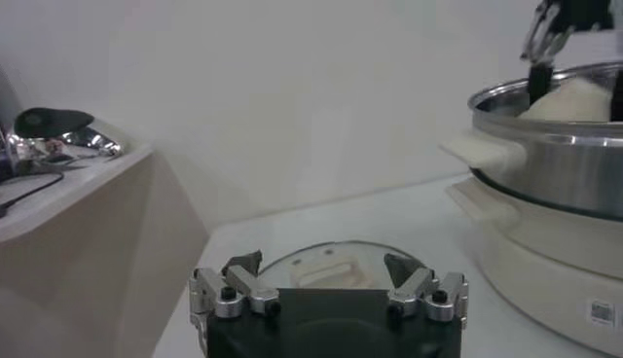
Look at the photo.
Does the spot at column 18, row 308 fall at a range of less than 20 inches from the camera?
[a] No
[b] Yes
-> [a] No
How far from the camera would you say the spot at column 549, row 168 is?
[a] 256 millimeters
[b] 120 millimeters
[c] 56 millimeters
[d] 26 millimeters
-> [a] 256 millimeters
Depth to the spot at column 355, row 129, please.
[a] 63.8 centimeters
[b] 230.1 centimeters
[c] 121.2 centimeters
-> [a] 63.8 centimeters
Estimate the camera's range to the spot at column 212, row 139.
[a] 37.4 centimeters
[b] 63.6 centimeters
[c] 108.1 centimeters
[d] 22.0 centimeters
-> [b] 63.6 centimeters
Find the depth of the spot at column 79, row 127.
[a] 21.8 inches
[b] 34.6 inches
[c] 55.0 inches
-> [a] 21.8 inches
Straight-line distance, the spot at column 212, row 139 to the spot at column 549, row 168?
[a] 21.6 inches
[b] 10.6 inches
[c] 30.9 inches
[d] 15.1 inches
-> [a] 21.6 inches
